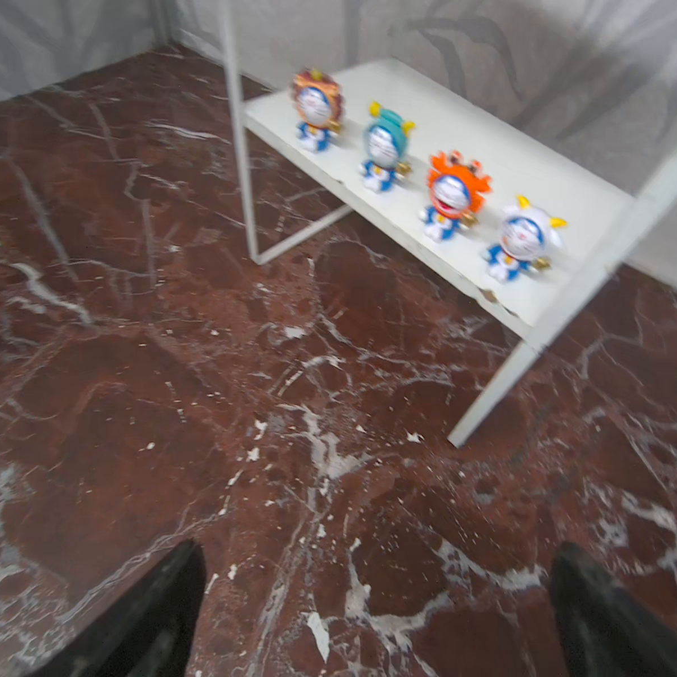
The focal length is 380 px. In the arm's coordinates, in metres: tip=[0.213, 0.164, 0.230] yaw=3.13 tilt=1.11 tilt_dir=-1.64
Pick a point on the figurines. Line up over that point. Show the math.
Figurines: pixel (457, 188)
Spot straight below the gripper: (335, 617)
Error right in the image ≈ 0.057 m
Error up in the image ≈ 0.190 m
Image right, in the arm's axes = (cos(yaw), sin(yaw)) = (cos(3.13), sin(3.13)) = (-1.000, 0.012)
Image up, in the arm's axes = (-sin(yaw), cos(yaw)) = (-0.012, -1.000)
Move = error right · image right + error up · image up = 0.057 · (-1.000, 0.012) + 0.190 · (-0.012, -1.000) = (-0.059, -0.189) m
Goal = tip + move = (0.213, 0.164) + (-0.059, -0.189) = (0.154, -0.025) m
Length of the move = √((-0.059)² + (-0.189)²) = 0.198 m
Lined up to begin with (within 0.02 m)? 0.198 ≥ 0.02, so no
